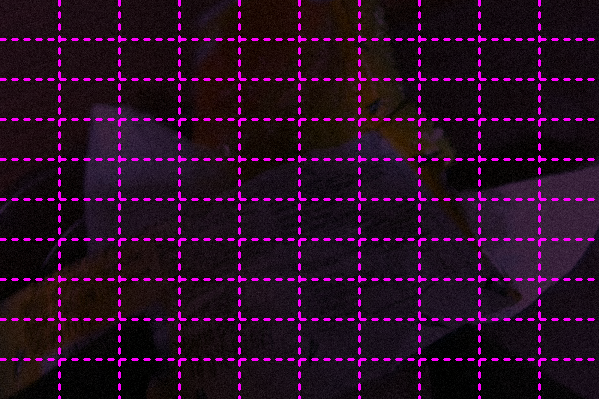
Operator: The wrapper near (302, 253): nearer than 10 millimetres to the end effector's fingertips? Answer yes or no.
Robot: No
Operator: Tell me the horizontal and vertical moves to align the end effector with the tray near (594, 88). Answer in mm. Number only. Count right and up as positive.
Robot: +85, +47
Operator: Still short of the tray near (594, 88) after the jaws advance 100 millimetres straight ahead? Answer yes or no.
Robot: No
